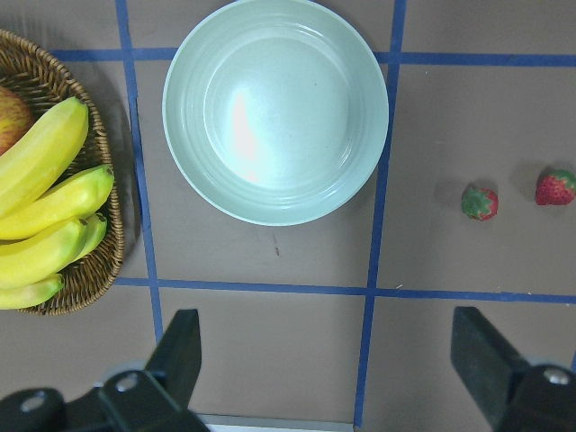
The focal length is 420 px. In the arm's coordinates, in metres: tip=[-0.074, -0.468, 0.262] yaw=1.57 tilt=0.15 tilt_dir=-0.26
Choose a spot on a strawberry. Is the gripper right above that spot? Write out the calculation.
Strawberry: at (556, 184)
Spot straight below the gripper: (323, 162)
Offset right in the image ≈ 0.209 m
Offset up in the image ≈ -0.019 m
Image right, in the arm's axes = (cos(yaw), sin(yaw)) = (cos(1.57), sin(1.57)) = (0.001, 1.000)
Image up, in the arm's axes = (-sin(yaw), cos(yaw)) = (-1.000, 0.001)
Move = offset right × image right + offset up × image up = 0.209 × (0.001, 1.000) + (-0.019) × (-1.000, 0.001) = (0.019, 0.209) m
Goal = tip + move = (-0.074, -0.468) + (0.019, 0.209) = (-0.055, -0.259) m
Length of the move = √(0.019² + 0.209²) = 0.210 m
Lined up (within 0.02 m)? 0.210 ≥ 0.02, so no
